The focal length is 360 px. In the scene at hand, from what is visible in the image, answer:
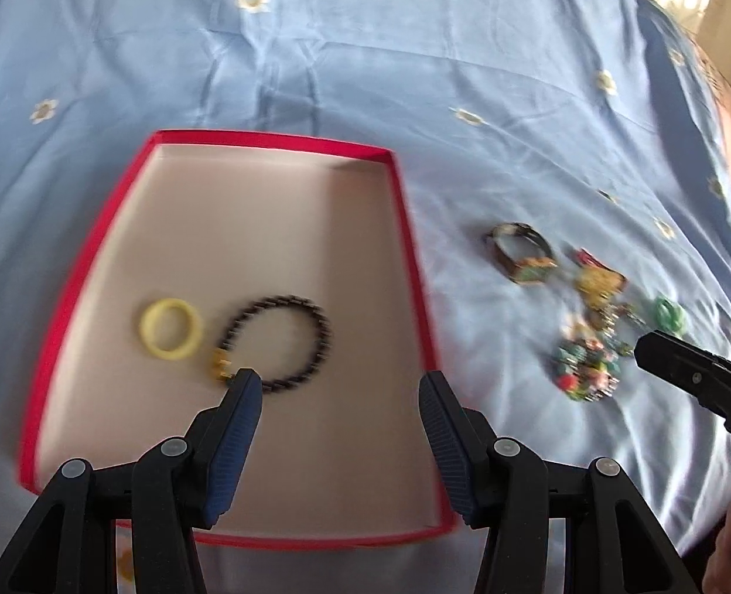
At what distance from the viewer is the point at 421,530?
152 millimetres

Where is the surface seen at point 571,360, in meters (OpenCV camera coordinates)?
(0.147, 0.046, 0.224)

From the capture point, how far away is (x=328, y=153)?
0.956 ft

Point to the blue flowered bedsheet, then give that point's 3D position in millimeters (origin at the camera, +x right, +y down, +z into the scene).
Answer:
(357, 48), at (-6, -335, 405)

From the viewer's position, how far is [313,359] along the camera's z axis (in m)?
0.20

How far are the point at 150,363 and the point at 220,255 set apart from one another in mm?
87

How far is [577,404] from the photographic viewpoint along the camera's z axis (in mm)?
207

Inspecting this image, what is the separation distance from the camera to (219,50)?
0.35m

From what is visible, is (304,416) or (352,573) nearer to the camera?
(352,573)

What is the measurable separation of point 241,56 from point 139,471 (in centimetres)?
47.4

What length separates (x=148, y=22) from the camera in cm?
30.5

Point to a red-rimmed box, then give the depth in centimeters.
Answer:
(403, 230), 25.3 centimeters

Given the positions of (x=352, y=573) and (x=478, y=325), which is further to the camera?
(x=478, y=325)

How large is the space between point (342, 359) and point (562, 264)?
22.2 cm

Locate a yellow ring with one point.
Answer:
[171,329]

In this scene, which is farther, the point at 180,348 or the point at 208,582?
the point at 180,348

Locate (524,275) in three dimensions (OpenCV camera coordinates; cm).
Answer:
(12.6, -1.7, 26.7)

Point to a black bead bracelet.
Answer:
(277, 342)

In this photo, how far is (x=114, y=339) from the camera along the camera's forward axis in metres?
0.18

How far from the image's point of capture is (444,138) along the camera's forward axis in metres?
0.36

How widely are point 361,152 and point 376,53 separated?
23.9 cm
